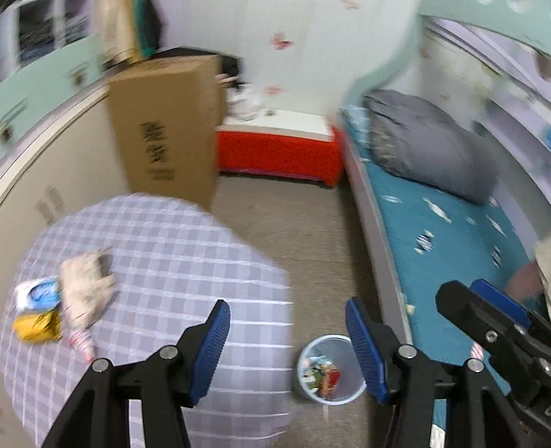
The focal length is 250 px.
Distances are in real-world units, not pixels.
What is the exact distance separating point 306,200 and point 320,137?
0.408 meters

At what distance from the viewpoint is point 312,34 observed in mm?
1143

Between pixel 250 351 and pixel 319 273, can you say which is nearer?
pixel 250 351

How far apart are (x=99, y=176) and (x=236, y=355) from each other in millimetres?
1020

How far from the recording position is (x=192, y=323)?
312mm

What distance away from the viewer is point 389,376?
0.208ft

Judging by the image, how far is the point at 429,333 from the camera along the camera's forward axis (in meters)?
0.595

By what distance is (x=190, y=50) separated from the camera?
1107 millimetres

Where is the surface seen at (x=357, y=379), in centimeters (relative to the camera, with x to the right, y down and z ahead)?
(28.3, 54.1, 70.0)

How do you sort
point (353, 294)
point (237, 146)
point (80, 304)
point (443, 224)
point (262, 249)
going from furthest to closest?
1. point (237, 146)
2. point (262, 249)
3. point (353, 294)
4. point (443, 224)
5. point (80, 304)

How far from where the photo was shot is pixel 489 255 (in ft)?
2.839

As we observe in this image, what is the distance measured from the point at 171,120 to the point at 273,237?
783mm

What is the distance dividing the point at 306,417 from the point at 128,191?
54.82 inches

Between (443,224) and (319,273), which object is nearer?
(443,224)

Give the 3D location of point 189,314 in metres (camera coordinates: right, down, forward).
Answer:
(-0.125, 0.127, 0.321)

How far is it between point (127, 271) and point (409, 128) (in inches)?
50.49

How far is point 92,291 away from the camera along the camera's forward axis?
298mm

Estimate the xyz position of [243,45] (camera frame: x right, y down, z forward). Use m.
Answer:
(-0.205, -1.094, 1.204)

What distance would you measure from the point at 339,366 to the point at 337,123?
150.9cm

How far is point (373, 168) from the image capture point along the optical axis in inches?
44.99

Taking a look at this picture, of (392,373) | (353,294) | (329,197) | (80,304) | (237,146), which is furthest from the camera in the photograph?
(329,197)

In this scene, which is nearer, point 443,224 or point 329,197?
point 443,224

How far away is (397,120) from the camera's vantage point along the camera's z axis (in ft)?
3.573
